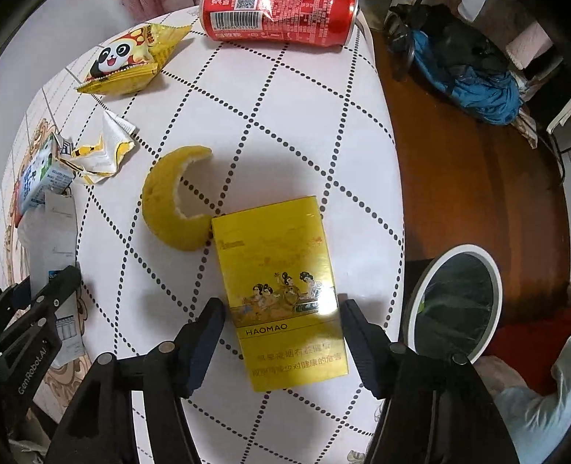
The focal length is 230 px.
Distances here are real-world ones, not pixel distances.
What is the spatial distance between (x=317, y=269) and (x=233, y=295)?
0.145 ft

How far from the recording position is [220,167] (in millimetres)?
132

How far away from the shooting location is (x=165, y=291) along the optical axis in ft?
0.41

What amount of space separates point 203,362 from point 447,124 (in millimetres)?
945

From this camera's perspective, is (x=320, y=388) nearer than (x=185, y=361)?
No

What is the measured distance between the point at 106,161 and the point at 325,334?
19.8cm

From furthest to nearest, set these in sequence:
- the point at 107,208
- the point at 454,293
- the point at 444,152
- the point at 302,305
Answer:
the point at 444,152 > the point at 454,293 > the point at 107,208 > the point at 302,305

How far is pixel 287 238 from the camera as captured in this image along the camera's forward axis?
0.370ft

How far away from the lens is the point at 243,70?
0.14 metres

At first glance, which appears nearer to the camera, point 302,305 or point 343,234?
point 302,305

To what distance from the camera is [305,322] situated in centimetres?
10.8

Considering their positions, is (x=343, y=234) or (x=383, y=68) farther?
(x=383, y=68)

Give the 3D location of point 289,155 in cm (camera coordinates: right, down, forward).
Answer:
(0.3, -4.7, 13.4)

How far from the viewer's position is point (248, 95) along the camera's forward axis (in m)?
0.14

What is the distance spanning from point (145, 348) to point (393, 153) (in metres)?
0.22

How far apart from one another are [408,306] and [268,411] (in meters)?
0.26

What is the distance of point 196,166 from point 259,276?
8.0cm

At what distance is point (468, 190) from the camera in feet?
1.92

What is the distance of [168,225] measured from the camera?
109 millimetres

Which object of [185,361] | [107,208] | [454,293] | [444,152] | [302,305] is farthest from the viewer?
[444,152]

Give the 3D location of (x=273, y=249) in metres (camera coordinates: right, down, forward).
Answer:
(-0.006, 0.009, 0.112)

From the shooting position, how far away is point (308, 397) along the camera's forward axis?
119 millimetres

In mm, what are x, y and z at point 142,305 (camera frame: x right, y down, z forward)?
(-95, 48, 123)
